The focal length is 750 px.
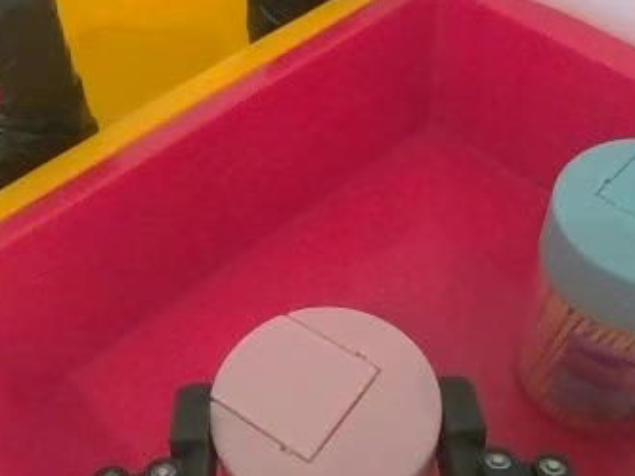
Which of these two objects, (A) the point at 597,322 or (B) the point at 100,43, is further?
(B) the point at 100,43

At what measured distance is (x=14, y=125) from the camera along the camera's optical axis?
240 mm

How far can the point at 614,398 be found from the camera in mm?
212

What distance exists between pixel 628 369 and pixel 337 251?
12.2 centimetres

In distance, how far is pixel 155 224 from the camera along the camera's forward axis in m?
0.25

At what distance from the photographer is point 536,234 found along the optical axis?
0.29m

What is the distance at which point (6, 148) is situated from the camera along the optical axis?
245mm

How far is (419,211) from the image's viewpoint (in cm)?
30.1

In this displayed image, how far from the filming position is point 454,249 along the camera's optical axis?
0.29m

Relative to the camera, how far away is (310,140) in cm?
28.3

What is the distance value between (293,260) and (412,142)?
7.9cm

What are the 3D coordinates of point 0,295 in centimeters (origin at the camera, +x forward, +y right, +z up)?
(22.2, -9.5, -1.7)

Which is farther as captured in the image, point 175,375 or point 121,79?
point 121,79

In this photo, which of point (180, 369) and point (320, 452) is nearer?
point (320, 452)

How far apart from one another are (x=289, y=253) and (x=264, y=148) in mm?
44

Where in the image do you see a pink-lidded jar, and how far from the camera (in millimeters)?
(316,406), 157 millimeters

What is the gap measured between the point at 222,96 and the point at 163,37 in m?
0.17

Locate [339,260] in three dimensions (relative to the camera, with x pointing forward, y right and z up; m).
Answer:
(0.287, 0.008, -0.009)
